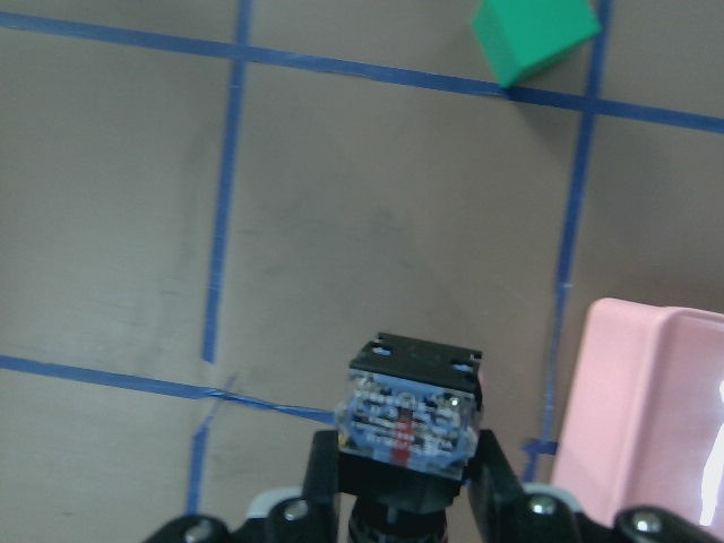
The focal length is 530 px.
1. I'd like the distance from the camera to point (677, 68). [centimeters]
34.2 centimeters
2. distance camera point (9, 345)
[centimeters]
37.4 centimeters
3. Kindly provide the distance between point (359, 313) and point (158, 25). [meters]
0.235 meters
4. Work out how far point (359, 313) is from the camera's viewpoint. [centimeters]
36.4 centimeters
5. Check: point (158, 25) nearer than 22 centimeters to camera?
no
